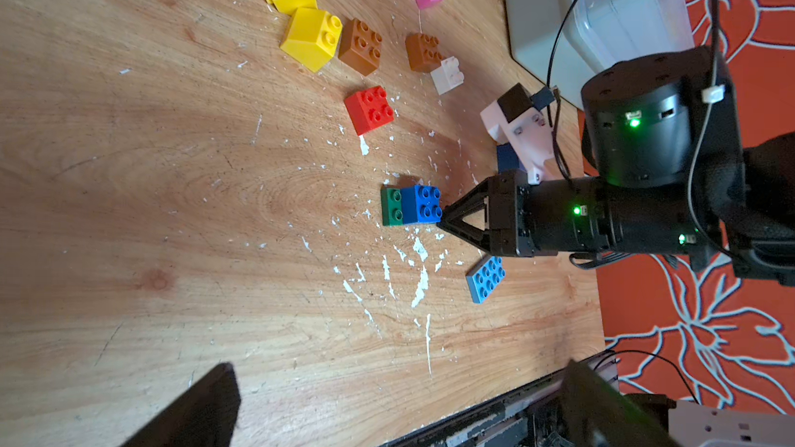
Horizontally, the blue brick at 422,204 is offset from the gripper to the right.
The forward offset of the blue brick at 422,204 from the gripper's fingertips along the gripper's pointing direction is 19.9 centimeters.
